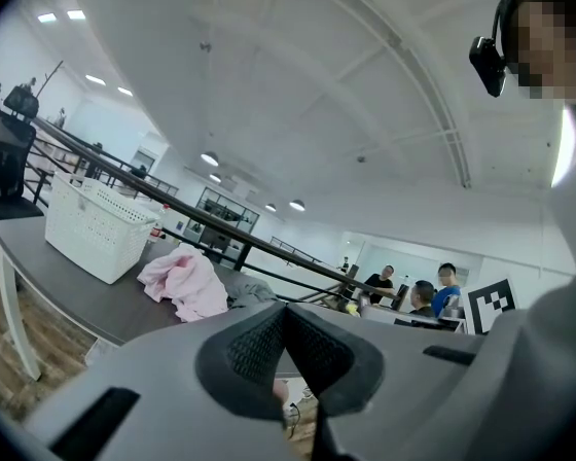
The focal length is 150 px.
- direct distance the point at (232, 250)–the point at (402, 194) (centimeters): 824.1
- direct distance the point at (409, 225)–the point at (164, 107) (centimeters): 619.5
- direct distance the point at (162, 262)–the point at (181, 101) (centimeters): 450.6
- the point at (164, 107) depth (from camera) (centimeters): 235.1
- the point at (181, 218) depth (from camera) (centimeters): 708.8
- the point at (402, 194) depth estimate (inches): 132.4
